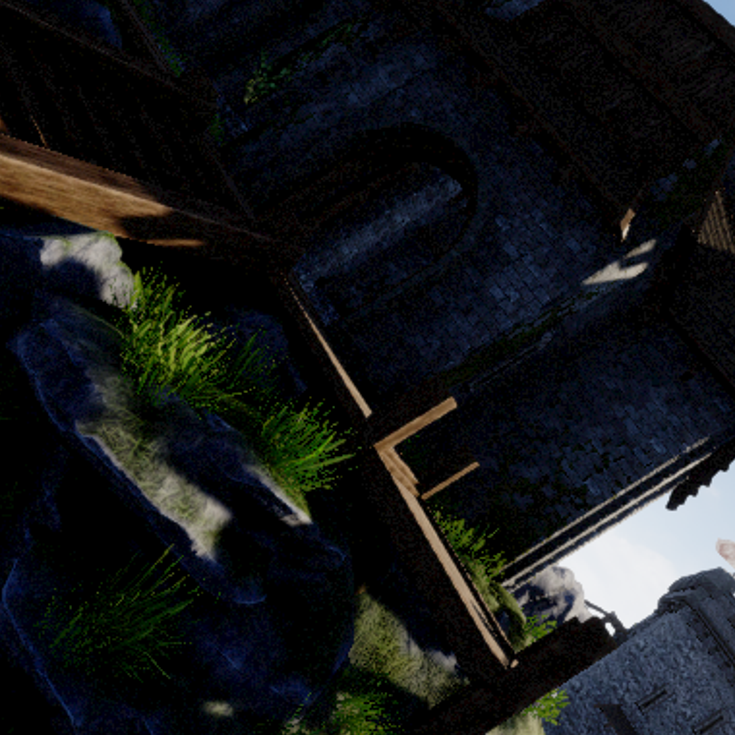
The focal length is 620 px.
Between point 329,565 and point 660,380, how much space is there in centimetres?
852

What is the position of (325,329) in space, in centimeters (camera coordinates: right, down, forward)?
(-62, -57, 1028)

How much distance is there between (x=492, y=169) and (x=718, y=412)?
6.30 m

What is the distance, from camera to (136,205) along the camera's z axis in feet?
22.2

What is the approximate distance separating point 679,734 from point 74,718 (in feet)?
138

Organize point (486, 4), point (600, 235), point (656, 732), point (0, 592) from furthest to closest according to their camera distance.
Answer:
point (656, 732) > point (486, 4) > point (600, 235) > point (0, 592)

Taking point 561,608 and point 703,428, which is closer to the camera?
point 703,428

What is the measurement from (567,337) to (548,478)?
2814 mm

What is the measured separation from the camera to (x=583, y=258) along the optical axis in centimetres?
985

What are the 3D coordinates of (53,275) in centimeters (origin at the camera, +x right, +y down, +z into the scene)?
(-258, -74, 558)

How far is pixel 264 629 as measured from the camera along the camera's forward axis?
5713mm

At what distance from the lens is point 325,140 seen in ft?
39.9

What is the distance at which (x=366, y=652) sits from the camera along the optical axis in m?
8.07

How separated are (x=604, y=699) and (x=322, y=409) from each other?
37757mm

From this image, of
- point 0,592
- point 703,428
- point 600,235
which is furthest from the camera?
point 703,428

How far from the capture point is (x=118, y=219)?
6796 mm

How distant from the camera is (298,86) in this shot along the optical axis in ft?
56.2

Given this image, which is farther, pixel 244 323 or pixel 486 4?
pixel 486 4

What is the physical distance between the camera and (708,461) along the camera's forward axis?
1305 cm

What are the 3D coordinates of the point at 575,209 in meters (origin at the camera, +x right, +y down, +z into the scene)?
(3.53, -2.62, 10.28)

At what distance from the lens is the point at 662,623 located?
123 ft

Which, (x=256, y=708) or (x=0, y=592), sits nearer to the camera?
(x=0, y=592)

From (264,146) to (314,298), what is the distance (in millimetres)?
8317
